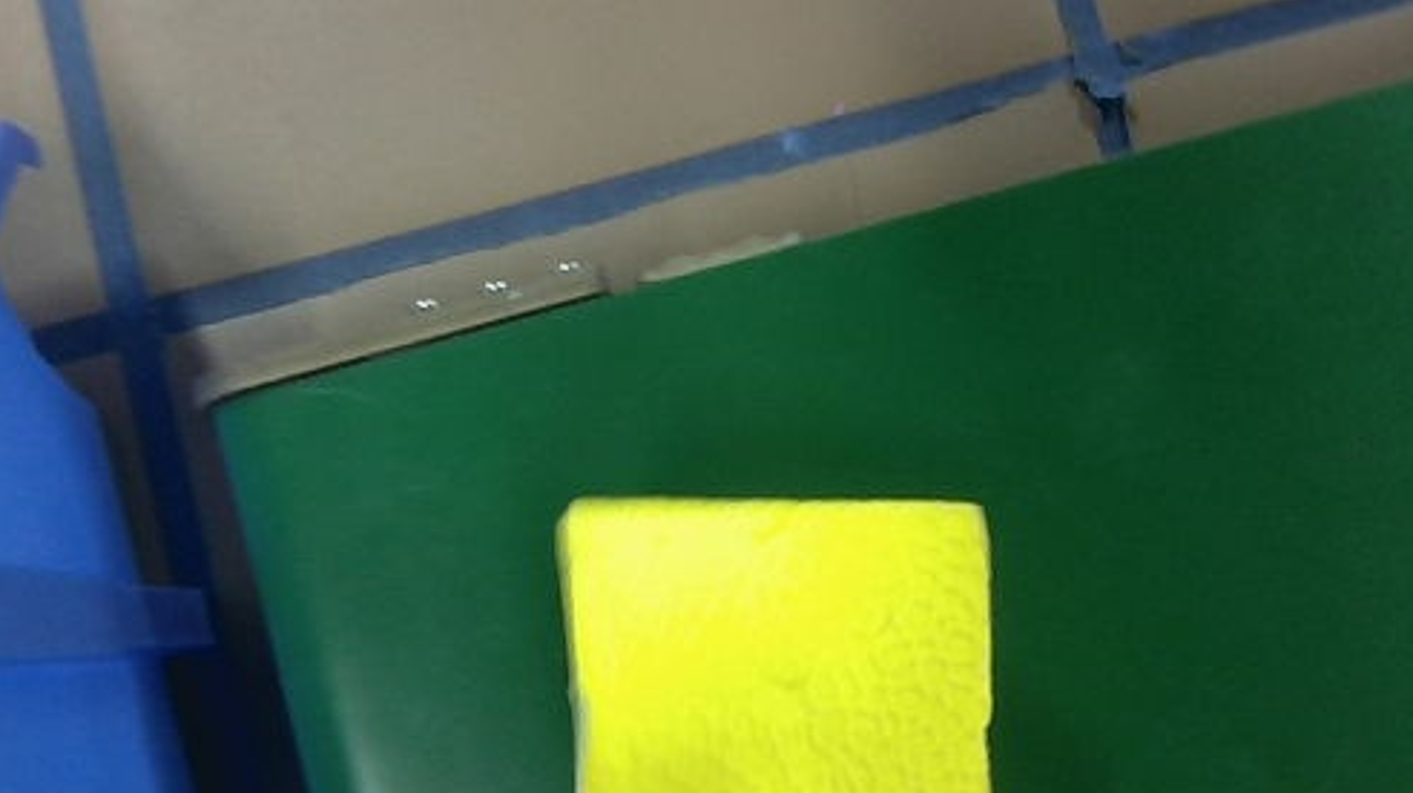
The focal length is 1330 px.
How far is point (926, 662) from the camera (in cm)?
22.1
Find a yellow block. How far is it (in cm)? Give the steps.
Location: (782, 728)
Endpoints: (575, 729), (991, 722)
Apparent size = √((991 − 575)² + (729 − 722)²) = 416 px
Actual size ≈ 7.0 cm
Depth = focal length × actual size ÷ apparent size = 1330 × 7.0 ÷ 416 = 22.4 cm
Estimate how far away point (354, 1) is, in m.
0.33
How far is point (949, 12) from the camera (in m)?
0.33
